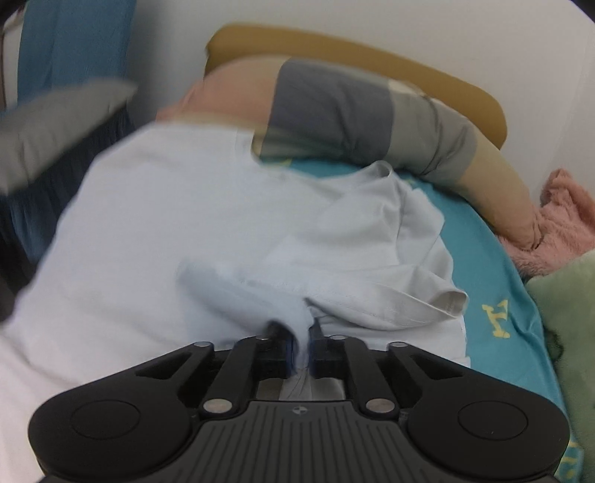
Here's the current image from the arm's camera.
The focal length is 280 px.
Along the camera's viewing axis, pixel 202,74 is 621 mm out.
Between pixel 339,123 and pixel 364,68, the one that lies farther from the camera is pixel 364,68.
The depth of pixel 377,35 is 530 mm.
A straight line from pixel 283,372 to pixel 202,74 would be 814 mm long.
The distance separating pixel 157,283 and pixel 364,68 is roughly 601 mm.
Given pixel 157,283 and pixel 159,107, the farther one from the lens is pixel 159,107.
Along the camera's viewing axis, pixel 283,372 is 96 mm out.
